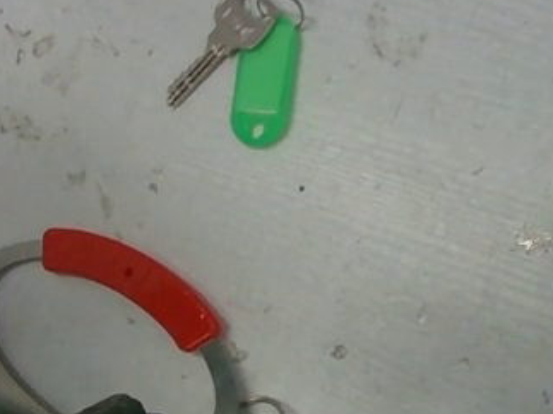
Input: If a pointer landed on the curved red segment when it was meant for the green tag at (262, 98), which direction would correct it, left or right?
Output: right
Input: Calling sorted(objects, key=lambda o: o.y) on pixel coordinates with y pointing down, which is last, the green tag at (262, 98) or the curved red segment?
Output: the curved red segment
Input: Want the curved red segment farther from the image centre? Push it from which side, left or right?
Output: right
